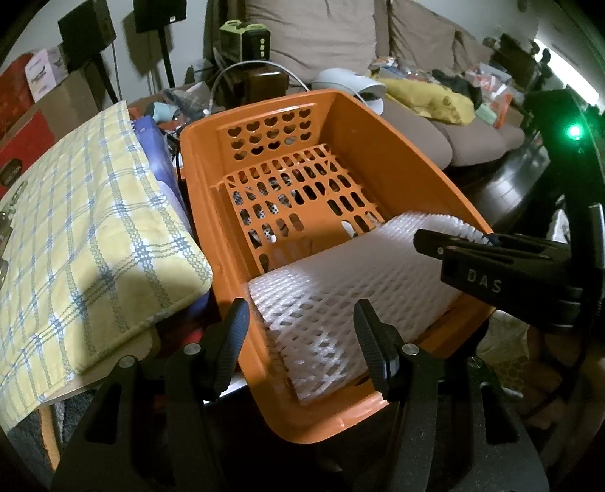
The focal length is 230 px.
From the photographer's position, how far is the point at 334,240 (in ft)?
0.81

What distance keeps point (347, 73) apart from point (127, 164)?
23.27 inches

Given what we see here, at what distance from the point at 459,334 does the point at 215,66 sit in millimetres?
900

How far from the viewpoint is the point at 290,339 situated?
0.488 feet

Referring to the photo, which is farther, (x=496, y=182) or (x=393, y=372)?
(x=496, y=182)

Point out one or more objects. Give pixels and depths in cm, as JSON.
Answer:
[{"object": "orange perforated plastic basket", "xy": [382, 151], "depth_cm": 25.5}]

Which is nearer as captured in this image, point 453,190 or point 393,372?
point 393,372

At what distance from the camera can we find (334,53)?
1.948 feet

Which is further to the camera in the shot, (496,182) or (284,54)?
(496,182)

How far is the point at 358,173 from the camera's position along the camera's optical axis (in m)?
0.30

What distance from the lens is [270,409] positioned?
10.4 centimetres

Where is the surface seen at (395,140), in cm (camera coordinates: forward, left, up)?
(23.3, -10.9, 11.8)

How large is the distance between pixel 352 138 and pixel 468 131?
72.3 centimetres

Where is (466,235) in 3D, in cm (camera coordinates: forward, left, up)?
(15.5, -13.5, 0.7)

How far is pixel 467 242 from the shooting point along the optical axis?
0.10 m

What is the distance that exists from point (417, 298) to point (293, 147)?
0.27m

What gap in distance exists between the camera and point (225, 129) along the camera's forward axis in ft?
0.85

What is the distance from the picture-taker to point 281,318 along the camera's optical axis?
0.16 meters
